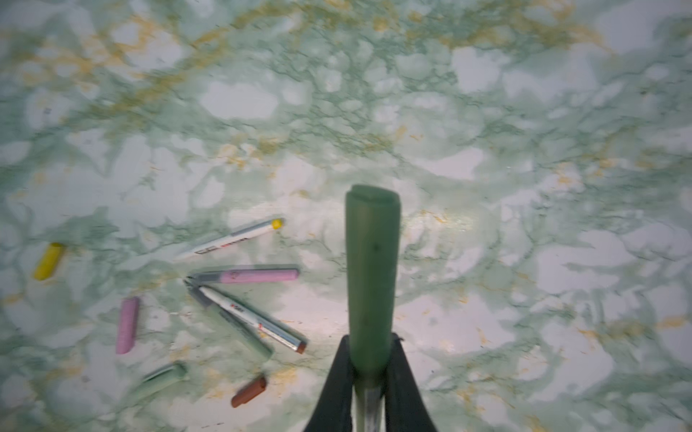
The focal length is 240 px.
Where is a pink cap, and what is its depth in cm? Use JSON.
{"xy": [127, 324], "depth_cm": 26.7}
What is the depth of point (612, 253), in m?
0.229
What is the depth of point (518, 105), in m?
0.234
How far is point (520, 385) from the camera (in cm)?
23.9
